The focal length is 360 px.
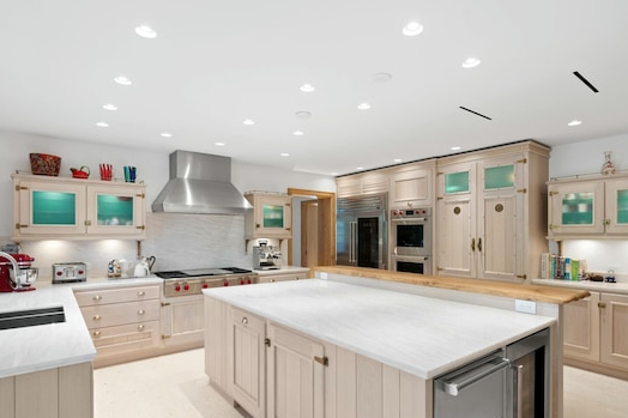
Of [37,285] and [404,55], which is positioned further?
[37,285]

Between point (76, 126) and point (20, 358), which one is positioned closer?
point (20, 358)

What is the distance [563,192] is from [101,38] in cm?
443

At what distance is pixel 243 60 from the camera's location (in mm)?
2216

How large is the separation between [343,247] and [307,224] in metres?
1.24

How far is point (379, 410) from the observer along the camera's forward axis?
4.97 ft

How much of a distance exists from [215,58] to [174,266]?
326cm

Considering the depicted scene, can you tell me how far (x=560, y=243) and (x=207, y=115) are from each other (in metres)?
4.18

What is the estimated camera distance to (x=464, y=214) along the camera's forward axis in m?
4.59

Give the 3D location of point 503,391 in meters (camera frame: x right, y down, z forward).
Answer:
(0.94, 0.90, 1.71)

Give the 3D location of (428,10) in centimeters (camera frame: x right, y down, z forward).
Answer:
(54, -92, 171)

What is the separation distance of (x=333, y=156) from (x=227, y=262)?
84.5 inches

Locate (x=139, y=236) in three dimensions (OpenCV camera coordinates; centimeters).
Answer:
(-205, 33, 423)

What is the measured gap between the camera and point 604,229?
3645 mm

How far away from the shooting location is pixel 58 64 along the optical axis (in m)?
2.27

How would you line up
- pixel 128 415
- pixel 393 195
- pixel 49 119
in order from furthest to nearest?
pixel 393 195 > pixel 49 119 > pixel 128 415

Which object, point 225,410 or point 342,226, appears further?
point 342,226

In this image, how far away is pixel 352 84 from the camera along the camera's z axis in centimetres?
255

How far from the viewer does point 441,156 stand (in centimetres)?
488

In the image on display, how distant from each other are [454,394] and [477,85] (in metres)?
2.09

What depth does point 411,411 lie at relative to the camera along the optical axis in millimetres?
1380

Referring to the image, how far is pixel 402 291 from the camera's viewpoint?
2.90 m

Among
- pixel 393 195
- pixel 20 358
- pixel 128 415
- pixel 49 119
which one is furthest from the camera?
pixel 393 195
